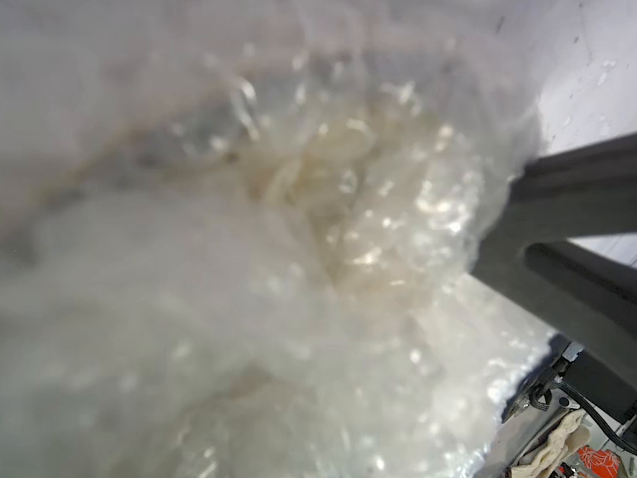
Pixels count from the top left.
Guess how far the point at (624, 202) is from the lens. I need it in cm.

6.7

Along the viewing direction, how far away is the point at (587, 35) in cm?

10.6

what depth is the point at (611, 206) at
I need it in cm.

6.9

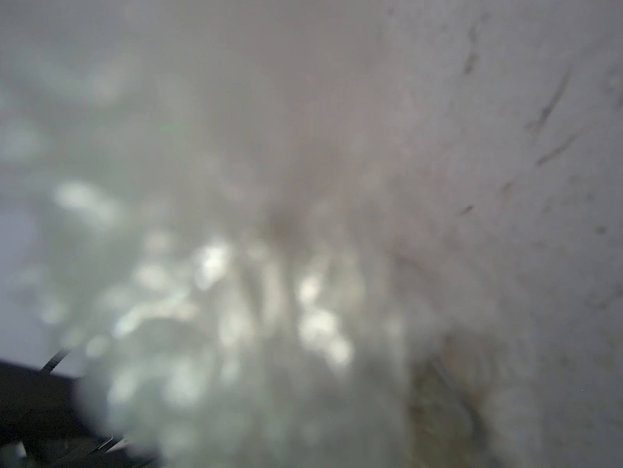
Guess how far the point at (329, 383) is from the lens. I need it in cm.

9.7

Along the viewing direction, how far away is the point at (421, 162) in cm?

6.2

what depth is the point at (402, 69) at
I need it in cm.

5.9

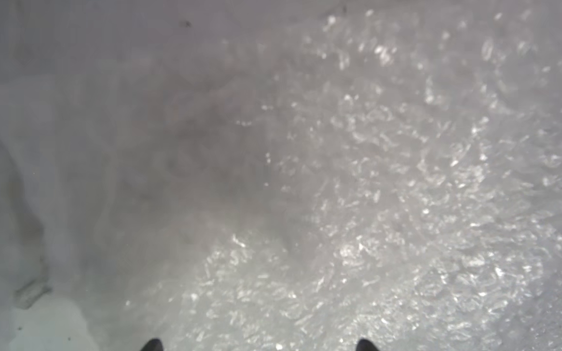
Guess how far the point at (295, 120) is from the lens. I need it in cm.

8.7

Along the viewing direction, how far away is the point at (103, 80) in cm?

7.0

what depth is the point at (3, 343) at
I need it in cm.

9.7

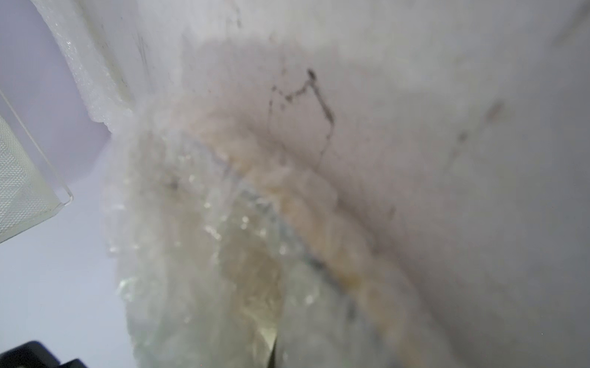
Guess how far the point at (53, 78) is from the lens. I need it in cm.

46.7

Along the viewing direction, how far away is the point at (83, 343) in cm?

52.8

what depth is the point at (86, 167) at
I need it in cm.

50.5

